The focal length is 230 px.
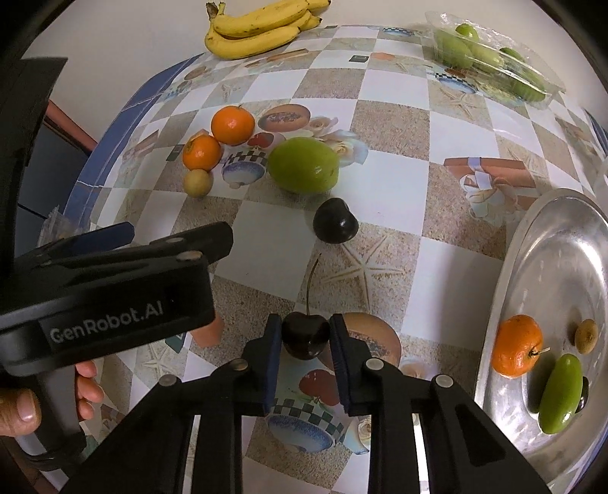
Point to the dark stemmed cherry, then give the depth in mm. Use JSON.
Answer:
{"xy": [305, 336], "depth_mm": 112}

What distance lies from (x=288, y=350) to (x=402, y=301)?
0.235 ft

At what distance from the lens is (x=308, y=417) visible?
4.74 inches

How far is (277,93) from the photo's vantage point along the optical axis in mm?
203

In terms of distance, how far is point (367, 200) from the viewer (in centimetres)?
14.9

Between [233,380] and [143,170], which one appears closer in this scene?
[233,380]

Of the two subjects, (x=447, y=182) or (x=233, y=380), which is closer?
(x=233, y=380)

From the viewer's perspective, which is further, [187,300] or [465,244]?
[465,244]

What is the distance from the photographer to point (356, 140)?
16.3 centimetres

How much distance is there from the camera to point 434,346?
0.116 meters

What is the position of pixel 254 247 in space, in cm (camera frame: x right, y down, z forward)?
(-3.4, -1.0, 16.2)

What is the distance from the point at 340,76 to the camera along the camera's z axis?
188mm

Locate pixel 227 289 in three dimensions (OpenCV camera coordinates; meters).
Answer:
(-0.053, 0.020, 0.159)

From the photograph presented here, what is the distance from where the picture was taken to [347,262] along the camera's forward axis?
0.468ft

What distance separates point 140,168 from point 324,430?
34.8 cm

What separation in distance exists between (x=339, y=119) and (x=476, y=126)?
127 mm

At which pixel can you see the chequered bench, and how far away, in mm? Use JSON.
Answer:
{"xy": [391, 179], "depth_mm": 148}

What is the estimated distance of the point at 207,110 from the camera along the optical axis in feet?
0.753

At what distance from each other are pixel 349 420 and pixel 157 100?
0.546m
